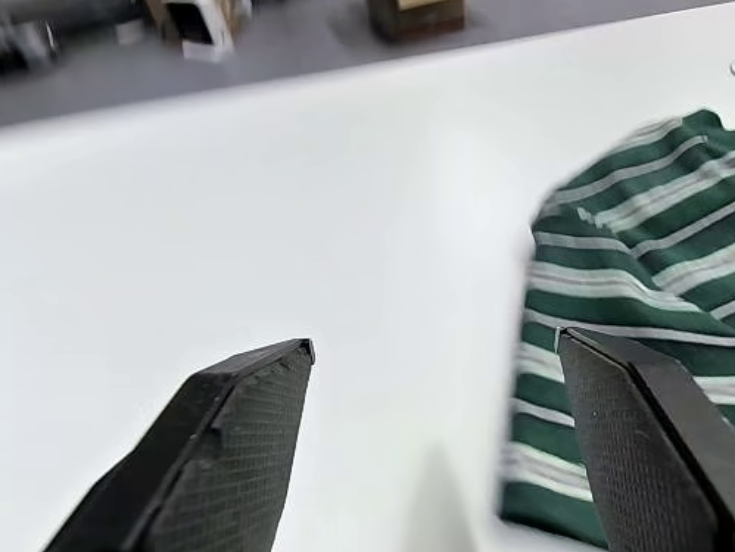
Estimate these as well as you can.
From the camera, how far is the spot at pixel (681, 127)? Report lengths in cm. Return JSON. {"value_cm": 24.3}
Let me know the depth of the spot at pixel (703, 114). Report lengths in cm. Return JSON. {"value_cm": 25.3}
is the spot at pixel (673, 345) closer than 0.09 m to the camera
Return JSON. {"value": false}
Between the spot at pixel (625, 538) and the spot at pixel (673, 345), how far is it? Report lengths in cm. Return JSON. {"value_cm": 11.9}
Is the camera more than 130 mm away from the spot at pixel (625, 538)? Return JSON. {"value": false}
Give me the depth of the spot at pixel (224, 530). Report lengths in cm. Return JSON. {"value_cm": 6.1}
